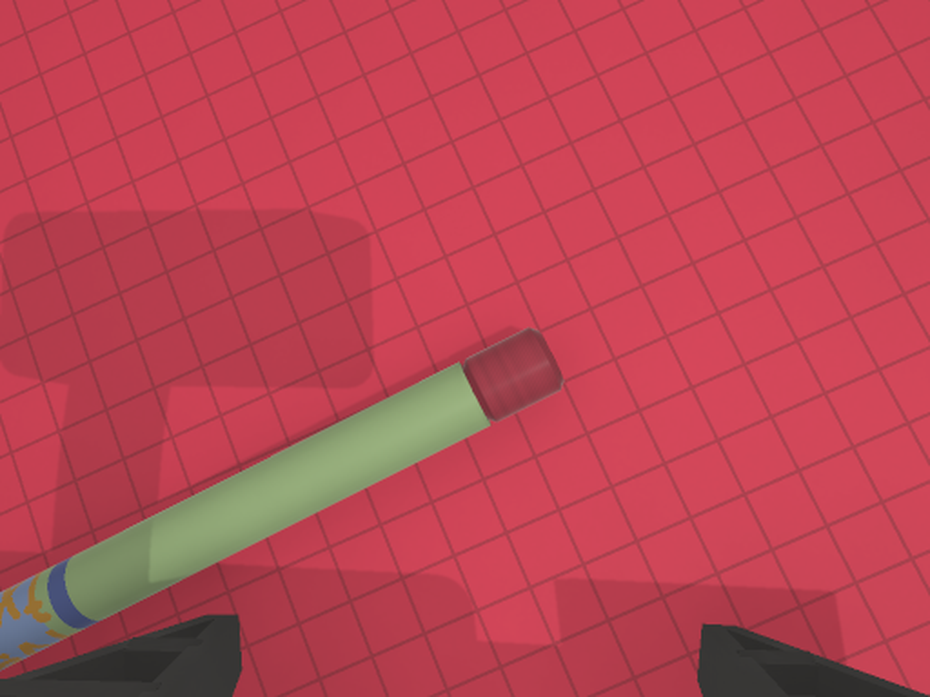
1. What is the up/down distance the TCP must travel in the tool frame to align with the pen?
0.019 m up
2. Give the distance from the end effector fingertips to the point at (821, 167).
0.086 m
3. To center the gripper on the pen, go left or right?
Left
